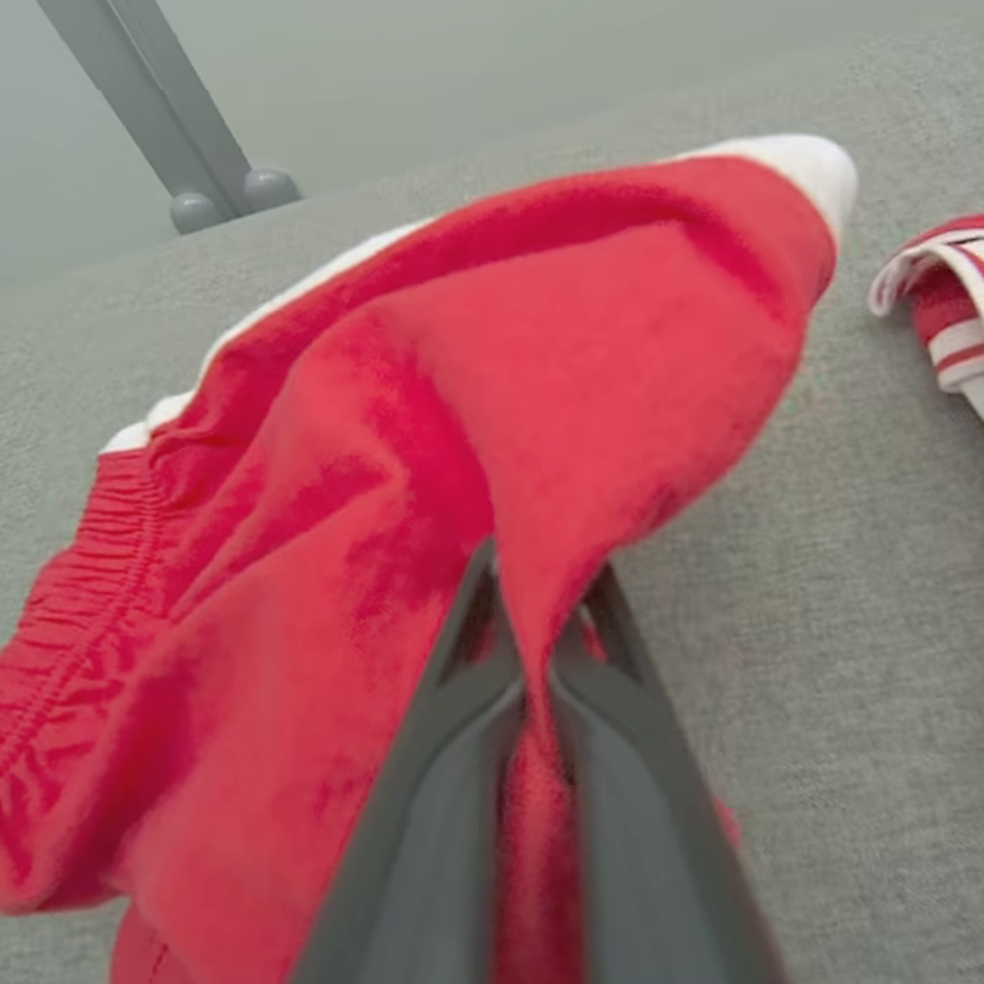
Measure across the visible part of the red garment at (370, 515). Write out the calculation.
Real span ≈ 14.8 cm
Edge pixels: (55, 907), (653, 166)
Span in pixels = √((653 - 55)² + (907 - 166)²) = 952 px
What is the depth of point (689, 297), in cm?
10.8
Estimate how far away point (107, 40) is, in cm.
59.0
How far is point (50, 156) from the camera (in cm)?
65.6
